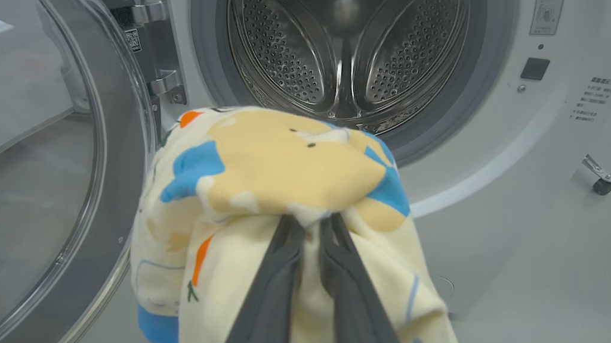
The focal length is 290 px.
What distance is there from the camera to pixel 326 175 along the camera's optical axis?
0.11 metres

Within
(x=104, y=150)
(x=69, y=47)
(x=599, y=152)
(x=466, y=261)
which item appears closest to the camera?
(x=69, y=47)

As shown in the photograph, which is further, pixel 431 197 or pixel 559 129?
pixel 431 197

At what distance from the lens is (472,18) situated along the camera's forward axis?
10.56 inches

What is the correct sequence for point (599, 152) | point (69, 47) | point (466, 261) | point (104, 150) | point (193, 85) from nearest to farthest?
1. point (69, 47)
2. point (104, 150)
3. point (193, 85)
4. point (466, 261)
5. point (599, 152)

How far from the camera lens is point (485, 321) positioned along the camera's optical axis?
0.54 m

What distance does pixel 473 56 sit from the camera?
28.6cm

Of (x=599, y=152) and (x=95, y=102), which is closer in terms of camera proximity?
(x=95, y=102)

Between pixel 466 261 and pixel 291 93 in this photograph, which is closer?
pixel 291 93

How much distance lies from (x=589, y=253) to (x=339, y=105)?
30.31 inches

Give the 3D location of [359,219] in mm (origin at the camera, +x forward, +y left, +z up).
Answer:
(113, -21, -19)

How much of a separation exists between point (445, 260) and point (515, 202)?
5.33 inches

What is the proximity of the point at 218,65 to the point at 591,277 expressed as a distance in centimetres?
87.1

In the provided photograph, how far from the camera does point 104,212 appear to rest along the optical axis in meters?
0.27

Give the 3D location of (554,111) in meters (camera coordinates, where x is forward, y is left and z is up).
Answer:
(0.291, -0.254, 0.061)

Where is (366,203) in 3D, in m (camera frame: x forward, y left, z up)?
(0.117, -0.024, -0.013)

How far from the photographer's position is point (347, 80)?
0.36 m

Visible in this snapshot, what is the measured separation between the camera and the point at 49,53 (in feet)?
0.70

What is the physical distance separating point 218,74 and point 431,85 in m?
0.24

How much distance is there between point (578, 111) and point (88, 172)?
1.537 ft

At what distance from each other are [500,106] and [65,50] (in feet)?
1.32

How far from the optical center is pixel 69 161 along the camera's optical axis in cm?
24.4

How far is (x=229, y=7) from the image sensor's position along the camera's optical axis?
0.29 meters
